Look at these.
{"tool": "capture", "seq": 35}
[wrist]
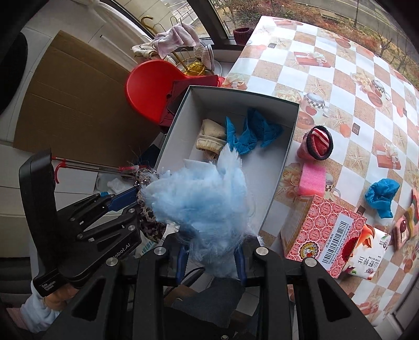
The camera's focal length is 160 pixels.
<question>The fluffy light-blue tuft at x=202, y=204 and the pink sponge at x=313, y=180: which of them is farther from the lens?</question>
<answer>pink sponge</answer>
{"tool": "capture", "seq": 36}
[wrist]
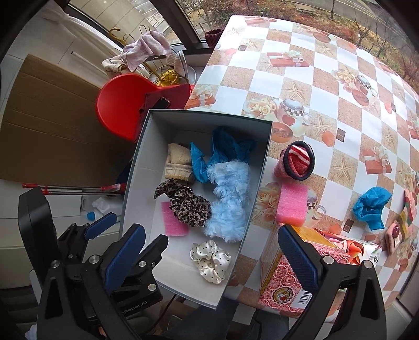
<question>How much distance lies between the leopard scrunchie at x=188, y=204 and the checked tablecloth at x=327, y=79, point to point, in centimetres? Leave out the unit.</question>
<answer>40.7</answer>
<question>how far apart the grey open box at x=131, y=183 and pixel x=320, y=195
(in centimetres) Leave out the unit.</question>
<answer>33.7</answer>
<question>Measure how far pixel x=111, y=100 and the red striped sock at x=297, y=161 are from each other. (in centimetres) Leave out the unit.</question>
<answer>72.3</answer>
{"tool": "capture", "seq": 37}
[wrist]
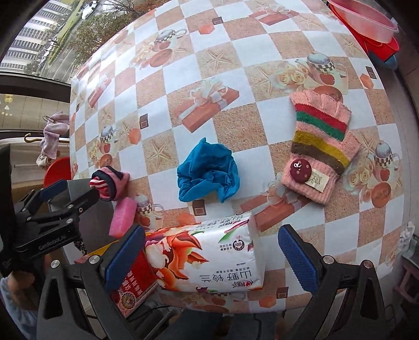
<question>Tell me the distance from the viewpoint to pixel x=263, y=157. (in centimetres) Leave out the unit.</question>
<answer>20.5</answer>
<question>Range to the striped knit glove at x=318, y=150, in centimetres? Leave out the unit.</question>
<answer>17.1</answer>
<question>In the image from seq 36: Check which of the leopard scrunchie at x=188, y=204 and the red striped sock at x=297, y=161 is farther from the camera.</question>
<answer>leopard scrunchie</answer>
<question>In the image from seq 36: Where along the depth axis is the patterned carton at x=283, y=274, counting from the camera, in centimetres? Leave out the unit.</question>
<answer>12.4</answer>
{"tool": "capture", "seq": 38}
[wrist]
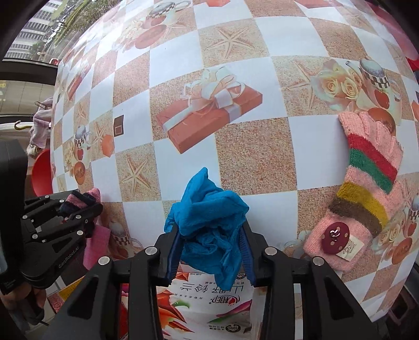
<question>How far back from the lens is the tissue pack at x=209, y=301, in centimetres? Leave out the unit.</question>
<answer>11.0</answer>
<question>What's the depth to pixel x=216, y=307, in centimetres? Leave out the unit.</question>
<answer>10.1</answer>
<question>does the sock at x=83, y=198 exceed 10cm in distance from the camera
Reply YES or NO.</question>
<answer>YES</answer>
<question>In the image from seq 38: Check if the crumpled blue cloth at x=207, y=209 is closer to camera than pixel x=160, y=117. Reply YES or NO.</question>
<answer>YES</answer>
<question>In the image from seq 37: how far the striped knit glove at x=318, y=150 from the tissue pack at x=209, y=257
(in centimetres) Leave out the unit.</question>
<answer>18.7</answer>
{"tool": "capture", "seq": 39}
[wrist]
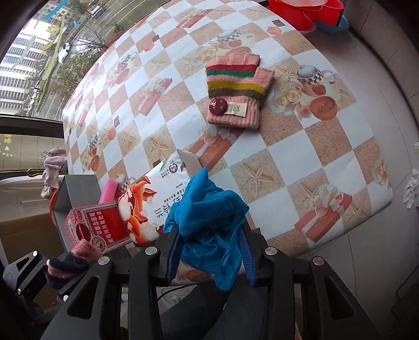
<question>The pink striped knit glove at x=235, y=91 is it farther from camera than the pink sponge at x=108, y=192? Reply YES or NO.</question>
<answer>NO</answer>
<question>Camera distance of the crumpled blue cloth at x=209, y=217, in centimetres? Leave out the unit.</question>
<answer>9.1</answer>
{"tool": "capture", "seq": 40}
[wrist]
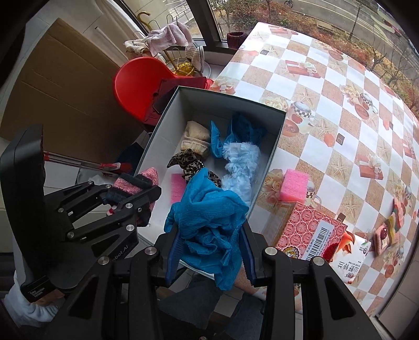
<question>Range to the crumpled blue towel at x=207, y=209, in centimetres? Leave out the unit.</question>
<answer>9.1</answer>
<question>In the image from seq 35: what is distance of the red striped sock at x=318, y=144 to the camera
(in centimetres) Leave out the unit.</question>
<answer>22.3</answer>
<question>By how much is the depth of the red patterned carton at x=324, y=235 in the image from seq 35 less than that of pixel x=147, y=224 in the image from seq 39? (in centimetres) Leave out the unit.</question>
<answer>8.9</answer>
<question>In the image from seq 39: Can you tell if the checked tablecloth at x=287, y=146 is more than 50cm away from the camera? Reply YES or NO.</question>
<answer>NO</answer>
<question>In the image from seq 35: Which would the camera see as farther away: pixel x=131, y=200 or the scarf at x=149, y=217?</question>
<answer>pixel x=131, y=200</answer>
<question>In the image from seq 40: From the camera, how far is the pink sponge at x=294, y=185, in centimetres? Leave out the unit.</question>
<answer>25.4</answer>
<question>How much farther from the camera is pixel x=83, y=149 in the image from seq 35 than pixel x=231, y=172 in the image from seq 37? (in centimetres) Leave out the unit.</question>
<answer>46.8</answer>
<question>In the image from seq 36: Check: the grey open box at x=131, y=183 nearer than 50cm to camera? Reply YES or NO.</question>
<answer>YES</answer>
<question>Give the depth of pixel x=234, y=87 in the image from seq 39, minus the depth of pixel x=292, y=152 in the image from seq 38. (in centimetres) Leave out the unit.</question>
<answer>10.3</answer>
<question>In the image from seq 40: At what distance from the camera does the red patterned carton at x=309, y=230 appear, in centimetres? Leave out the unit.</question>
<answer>14.6</answer>
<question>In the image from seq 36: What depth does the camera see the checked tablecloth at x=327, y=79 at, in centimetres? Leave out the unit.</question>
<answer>24.1</answer>
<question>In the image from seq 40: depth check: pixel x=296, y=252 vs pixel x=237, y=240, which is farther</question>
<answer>pixel x=296, y=252</answer>
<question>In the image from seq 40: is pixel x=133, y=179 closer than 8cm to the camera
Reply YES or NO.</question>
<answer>NO</answer>
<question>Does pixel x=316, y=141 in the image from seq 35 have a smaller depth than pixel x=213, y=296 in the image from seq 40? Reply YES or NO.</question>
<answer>YES</answer>
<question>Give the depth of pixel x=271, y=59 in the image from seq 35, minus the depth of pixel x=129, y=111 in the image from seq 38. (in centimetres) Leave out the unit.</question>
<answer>14.8</answer>
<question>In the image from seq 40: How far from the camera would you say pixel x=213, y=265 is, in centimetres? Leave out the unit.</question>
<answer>10.4</answer>
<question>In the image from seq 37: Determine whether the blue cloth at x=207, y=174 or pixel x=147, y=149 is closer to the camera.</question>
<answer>blue cloth at x=207, y=174</answer>
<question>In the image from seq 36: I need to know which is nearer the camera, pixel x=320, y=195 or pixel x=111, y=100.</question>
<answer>pixel x=320, y=195</answer>
